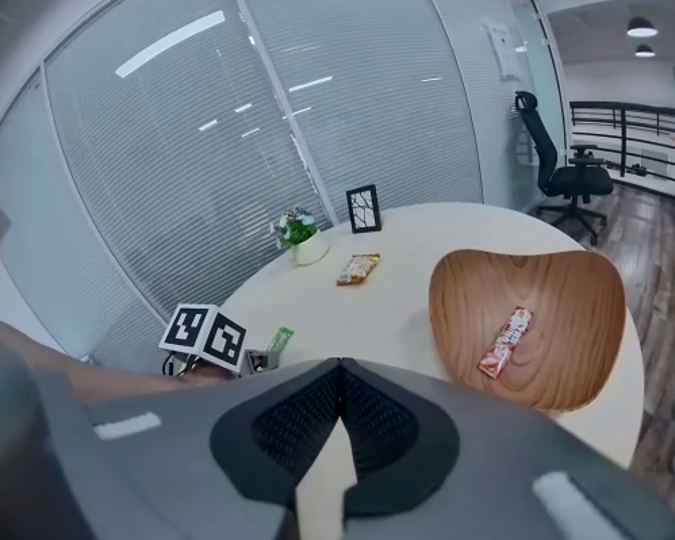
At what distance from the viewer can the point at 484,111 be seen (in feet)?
3.054

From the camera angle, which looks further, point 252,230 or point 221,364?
point 252,230

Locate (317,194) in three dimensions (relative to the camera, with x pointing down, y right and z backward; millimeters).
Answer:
(-353, -97, -914)

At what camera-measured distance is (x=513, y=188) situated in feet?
4.172

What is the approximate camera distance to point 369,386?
0.257ft

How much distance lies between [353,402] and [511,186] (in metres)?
1.973

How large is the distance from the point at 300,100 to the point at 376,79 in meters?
0.389

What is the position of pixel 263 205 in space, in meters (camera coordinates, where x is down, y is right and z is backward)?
(-0.289, -0.337, -0.869)

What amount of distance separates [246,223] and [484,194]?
5.026 feet

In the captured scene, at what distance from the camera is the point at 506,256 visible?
9.81 inches

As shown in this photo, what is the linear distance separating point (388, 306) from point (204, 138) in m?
0.951

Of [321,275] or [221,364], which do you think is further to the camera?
[321,275]

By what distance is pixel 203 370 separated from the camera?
216mm

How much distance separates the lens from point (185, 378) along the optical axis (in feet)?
0.655

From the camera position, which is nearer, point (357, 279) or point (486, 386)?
point (486, 386)

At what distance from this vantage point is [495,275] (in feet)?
0.847

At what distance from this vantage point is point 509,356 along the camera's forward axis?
183mm

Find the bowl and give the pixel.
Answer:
(555, 284)
